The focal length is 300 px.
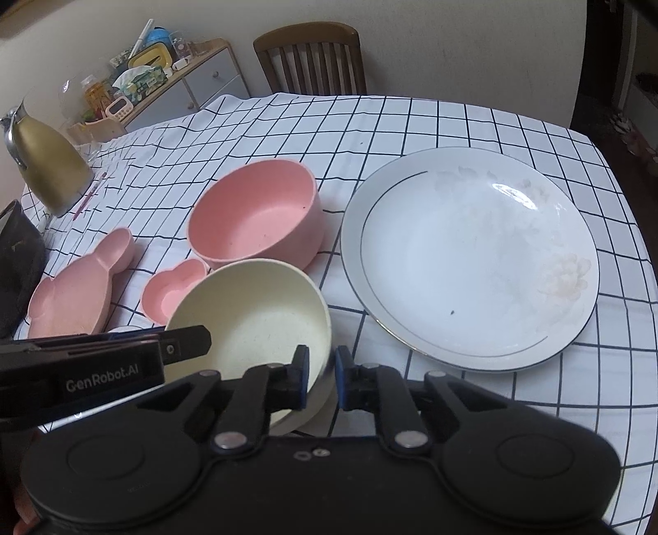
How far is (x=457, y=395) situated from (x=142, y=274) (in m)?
0.333

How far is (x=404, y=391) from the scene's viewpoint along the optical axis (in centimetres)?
8.0

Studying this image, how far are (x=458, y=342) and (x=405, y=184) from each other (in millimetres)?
146

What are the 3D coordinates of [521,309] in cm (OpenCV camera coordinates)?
(14.3, 2.1, 18.6)

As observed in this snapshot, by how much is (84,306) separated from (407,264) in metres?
0.373

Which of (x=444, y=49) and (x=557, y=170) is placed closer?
(x=557, y=170)

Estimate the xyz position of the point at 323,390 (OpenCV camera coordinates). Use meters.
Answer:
(0.001, 0.055, 0.147)

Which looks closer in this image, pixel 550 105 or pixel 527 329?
pixel 527 329

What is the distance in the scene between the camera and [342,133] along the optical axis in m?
0.355

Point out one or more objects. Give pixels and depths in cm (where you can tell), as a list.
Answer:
- wooden chair (312, 61): 89.4 cm
- cream bowl (255, 312): 19.5 cm
- large white plate (469, 263): 22.1 cm
- gold thermos jug (49, 164)
- dark bag (16, 263)

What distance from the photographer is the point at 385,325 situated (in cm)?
18.0

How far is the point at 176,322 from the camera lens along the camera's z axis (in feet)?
0.563

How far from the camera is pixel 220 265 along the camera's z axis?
0.191m

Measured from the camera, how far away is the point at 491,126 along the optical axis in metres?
0.310

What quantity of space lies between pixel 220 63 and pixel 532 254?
1191 millimetres

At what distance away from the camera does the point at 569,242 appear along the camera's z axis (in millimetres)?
183

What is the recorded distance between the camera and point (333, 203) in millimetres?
290

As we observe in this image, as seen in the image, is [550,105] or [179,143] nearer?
[179,143]
